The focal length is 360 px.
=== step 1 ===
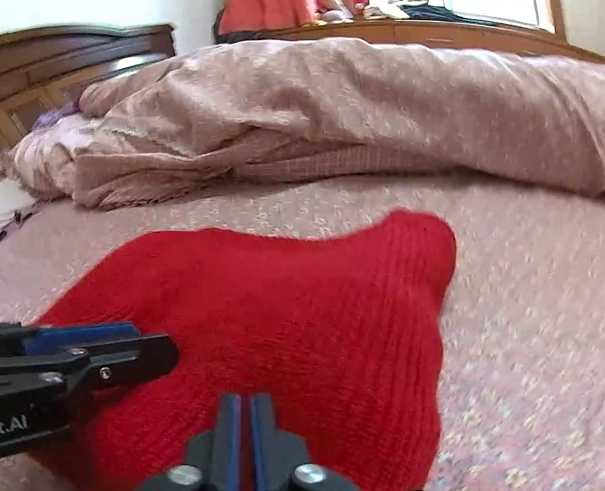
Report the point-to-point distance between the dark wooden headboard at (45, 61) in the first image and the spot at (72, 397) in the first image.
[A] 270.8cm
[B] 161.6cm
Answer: [B]
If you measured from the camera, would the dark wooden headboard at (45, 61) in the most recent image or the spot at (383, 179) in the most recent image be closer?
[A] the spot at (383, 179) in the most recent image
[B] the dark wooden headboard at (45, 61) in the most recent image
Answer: [A]
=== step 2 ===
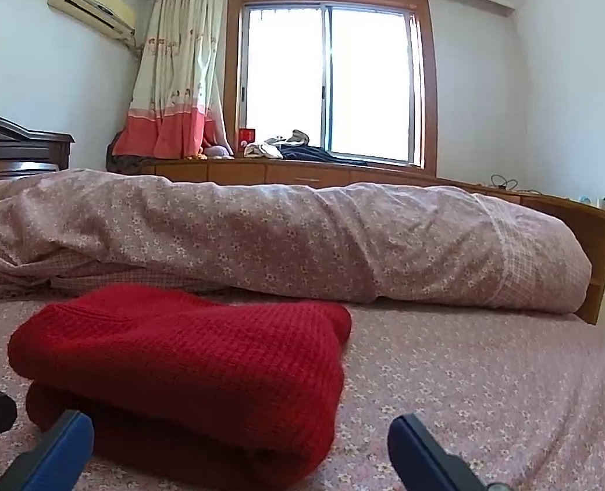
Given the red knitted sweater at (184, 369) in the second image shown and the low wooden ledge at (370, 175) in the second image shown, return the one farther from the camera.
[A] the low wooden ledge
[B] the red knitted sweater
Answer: [A]
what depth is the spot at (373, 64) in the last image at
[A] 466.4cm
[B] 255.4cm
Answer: [B]
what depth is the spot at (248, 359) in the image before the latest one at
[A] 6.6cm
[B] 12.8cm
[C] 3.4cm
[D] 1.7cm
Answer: [B]
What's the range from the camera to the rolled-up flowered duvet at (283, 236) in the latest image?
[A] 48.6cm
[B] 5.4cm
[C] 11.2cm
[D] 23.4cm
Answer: [A]
